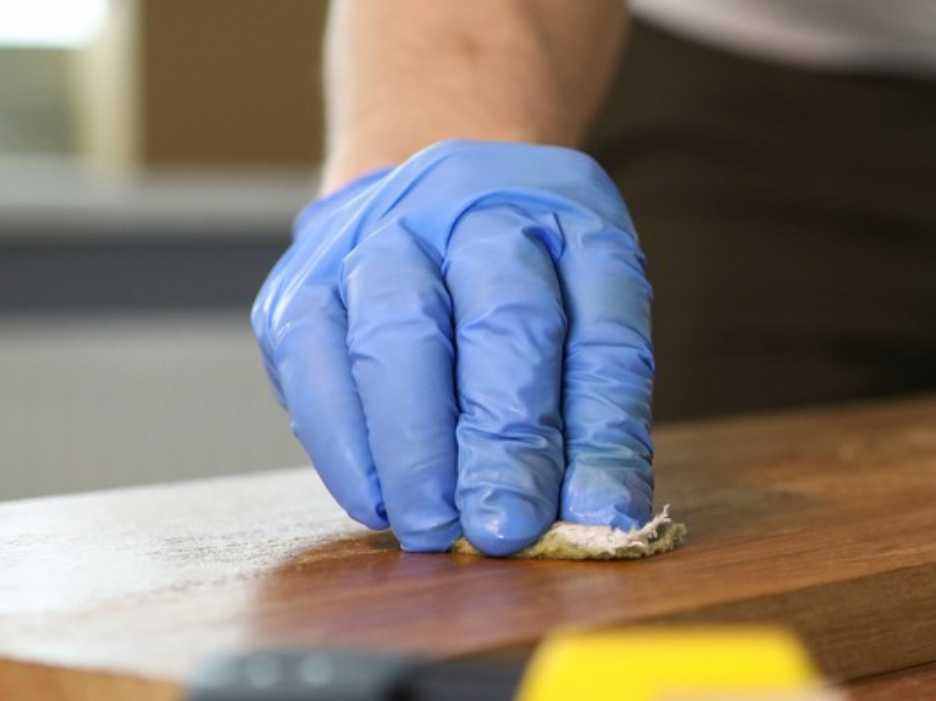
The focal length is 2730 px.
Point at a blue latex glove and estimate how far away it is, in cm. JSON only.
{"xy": [466, 348], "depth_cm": 69.4}
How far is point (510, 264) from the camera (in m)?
0.695
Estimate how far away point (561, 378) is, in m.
0.703
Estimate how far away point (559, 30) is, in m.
0.787
